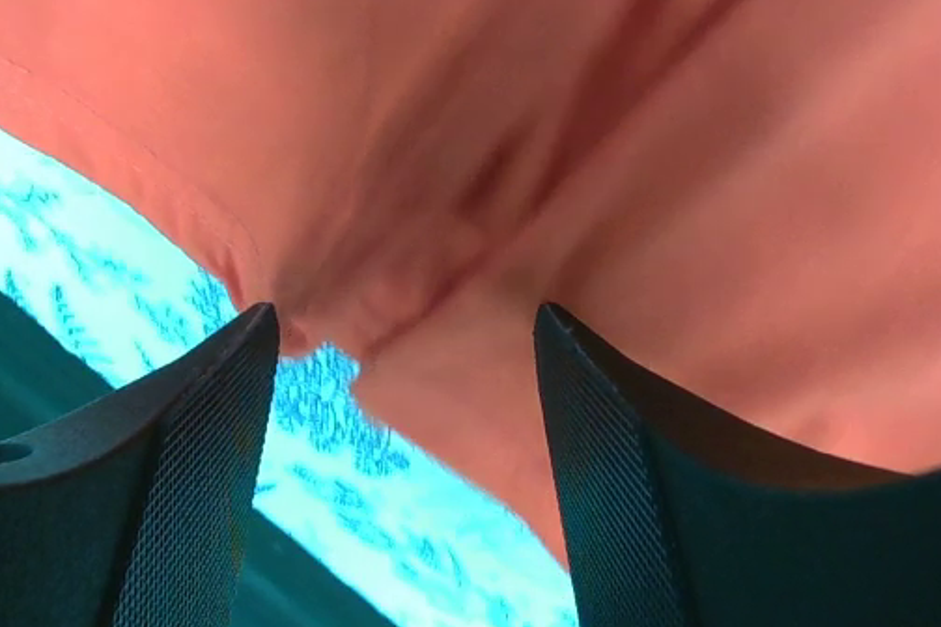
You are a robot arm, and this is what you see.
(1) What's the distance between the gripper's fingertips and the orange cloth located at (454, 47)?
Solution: About 55 millimetres.
